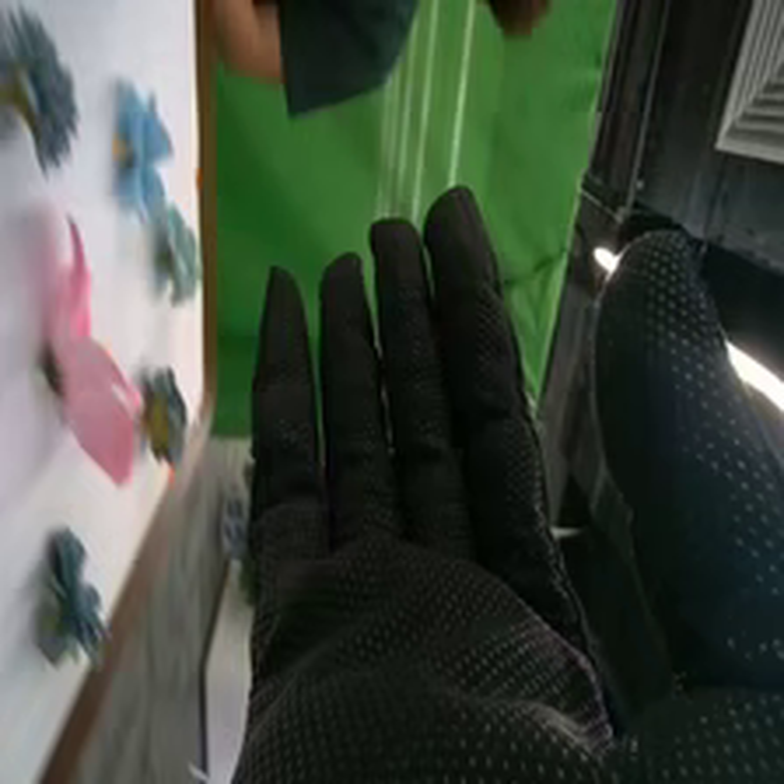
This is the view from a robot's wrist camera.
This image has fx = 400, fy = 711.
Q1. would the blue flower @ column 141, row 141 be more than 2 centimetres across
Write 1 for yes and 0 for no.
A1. 1

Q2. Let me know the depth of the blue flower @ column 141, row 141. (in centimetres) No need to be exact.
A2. Approximately 25 centimetres.

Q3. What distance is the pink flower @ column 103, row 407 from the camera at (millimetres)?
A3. Approximately 199 millimetres.

